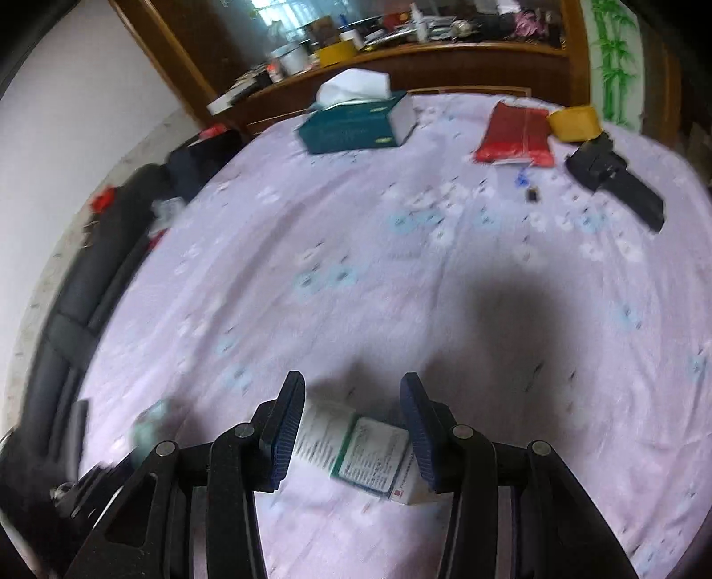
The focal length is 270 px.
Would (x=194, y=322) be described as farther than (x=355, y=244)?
Yes

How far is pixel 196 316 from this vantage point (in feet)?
0.832

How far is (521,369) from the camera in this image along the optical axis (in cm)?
12.7

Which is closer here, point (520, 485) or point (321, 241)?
point (520, 485)

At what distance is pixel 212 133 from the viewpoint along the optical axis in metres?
0.867

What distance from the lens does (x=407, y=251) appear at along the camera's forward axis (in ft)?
0.643

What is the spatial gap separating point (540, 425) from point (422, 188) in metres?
0.211

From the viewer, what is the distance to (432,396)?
0.459ft

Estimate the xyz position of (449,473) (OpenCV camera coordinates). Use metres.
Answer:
(0.028, 0.047, 0.063)

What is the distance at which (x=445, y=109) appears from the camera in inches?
11.68

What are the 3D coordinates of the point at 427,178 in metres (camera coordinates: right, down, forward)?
(0.072, -0.122, 0.232)

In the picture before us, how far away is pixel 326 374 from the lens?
17.0cm

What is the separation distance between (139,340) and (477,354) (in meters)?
0.390

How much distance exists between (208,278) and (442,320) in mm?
254

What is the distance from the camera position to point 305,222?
0.846 feet

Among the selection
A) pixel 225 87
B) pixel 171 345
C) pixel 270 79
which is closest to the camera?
pixel 171 345

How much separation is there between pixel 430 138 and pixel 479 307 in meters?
0.231

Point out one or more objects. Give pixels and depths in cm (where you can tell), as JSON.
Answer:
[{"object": "dark sofa", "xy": [75, 289]}, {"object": "white opened carton box", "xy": [360, 450], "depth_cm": 11.7}, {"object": "red packet", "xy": [516, 131], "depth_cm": 21.1}, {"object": "yellow box", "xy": [573, 122]}]
